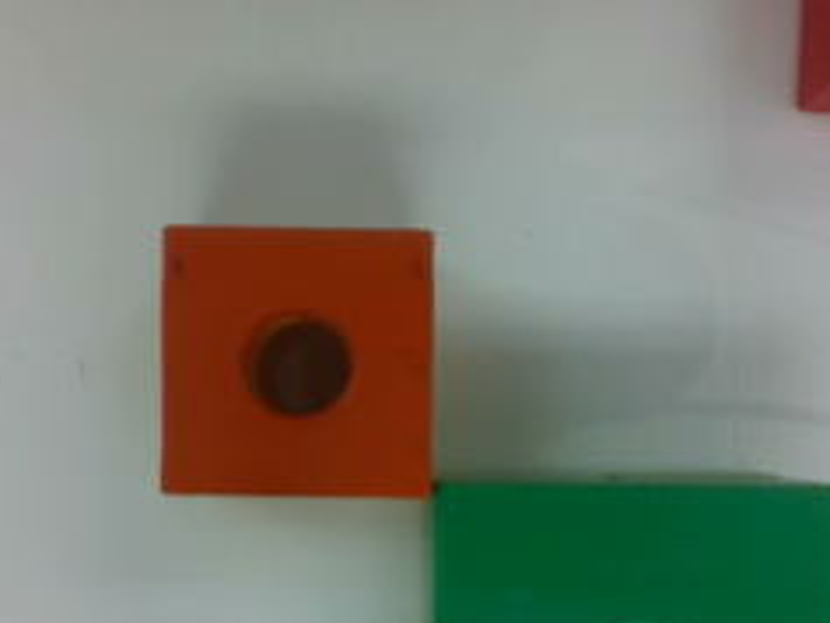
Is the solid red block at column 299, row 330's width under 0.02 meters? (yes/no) no
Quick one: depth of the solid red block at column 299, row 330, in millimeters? 156 millimeters
